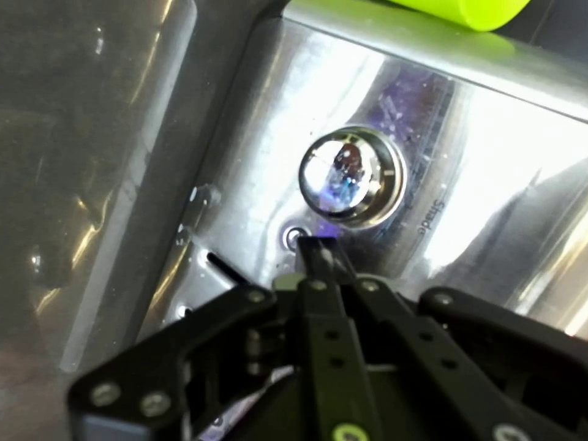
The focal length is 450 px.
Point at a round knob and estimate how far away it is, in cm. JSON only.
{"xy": [351, 182], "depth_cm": 16.7}
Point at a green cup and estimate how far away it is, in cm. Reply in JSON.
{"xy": [476, 17], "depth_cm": 16.0}
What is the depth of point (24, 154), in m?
0.198
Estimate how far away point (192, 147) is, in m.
0.246
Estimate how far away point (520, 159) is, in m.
0.148
